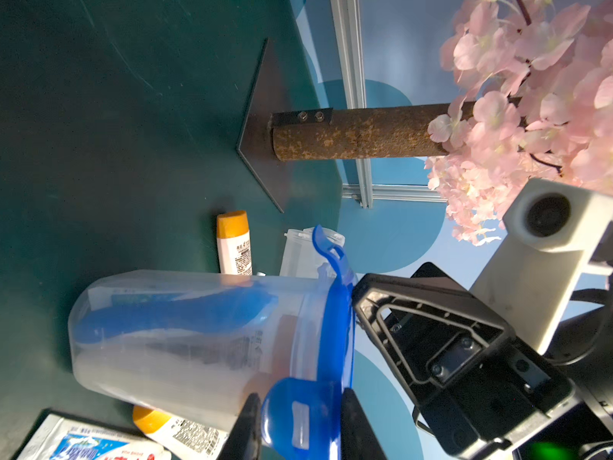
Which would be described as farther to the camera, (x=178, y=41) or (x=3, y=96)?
(x=178, y=41)

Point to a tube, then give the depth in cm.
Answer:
(95, 442), 14.2 cm

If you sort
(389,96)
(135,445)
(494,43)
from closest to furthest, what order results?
1. (135,445)
2. (494,43)
3. (389,96)

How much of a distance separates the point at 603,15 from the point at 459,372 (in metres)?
0.261

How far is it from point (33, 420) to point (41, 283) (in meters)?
0.065

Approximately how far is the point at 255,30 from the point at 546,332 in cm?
33.5

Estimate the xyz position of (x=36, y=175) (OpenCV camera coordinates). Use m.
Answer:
(-0.125, -0.023, 0.117)

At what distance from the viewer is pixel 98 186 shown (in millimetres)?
143

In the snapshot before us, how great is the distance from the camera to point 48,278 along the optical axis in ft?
0.400

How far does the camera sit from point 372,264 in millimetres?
794

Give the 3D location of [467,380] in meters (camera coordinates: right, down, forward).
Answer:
(0.089, 0.078, 0.140)

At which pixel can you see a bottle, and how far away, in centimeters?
[237,347], 9.8 centimeters

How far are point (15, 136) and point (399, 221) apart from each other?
806mm

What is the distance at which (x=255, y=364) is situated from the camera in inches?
3.71

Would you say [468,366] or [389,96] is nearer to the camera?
[468,366]

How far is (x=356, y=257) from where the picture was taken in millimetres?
808

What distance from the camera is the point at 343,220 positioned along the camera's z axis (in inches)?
33.06

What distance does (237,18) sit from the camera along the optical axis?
0.252m

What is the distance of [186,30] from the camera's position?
0.195 metres
